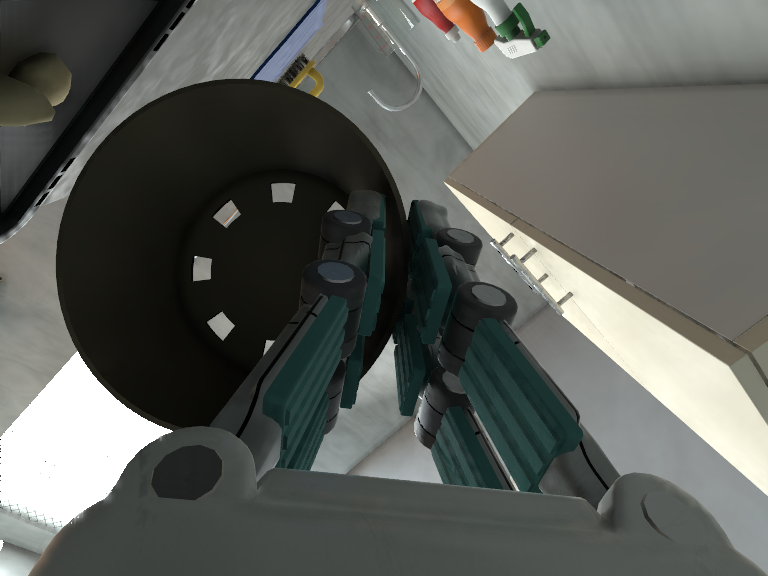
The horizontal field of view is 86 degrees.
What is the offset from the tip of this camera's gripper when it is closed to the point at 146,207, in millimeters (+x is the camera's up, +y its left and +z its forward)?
(31, 105, 31)

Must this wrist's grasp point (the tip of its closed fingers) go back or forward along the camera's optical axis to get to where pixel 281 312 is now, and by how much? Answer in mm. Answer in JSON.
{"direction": "forward", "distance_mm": 52}

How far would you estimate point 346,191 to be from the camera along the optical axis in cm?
19.9

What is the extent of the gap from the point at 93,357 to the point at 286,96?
117 mm

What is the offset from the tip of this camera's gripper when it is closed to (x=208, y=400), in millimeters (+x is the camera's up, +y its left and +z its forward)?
(-49, 71, 16)

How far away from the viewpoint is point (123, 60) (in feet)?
0.640

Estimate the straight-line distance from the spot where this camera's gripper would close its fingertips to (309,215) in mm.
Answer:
73

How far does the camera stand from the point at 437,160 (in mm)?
2283

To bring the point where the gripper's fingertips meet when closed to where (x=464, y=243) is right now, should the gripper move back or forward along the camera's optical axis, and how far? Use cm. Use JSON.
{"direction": "back", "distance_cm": 2.5}

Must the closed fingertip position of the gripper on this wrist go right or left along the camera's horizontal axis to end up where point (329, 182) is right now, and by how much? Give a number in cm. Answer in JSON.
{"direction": "left", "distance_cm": 2.8}

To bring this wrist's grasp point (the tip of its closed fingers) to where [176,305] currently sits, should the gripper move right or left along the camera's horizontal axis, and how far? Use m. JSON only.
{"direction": "left", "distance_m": 0.101}

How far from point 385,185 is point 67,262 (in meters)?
0.120

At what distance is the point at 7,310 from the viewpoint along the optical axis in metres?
2.272

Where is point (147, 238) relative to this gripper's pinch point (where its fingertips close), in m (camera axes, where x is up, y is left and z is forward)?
(0.018, 0.107, 0.036)

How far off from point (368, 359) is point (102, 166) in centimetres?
12.3

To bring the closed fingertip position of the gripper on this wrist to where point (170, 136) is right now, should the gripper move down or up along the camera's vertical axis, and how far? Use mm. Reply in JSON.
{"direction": "up", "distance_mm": 56}

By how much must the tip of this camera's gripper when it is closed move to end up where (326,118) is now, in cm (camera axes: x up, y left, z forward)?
(5.8, 2.3, 0.4)

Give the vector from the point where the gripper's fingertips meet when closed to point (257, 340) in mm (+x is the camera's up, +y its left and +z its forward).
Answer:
(-29, 63, 52)

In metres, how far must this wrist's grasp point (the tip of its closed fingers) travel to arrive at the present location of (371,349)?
0.027

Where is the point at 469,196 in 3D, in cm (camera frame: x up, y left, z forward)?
(21.4, -20.0, 97.1)
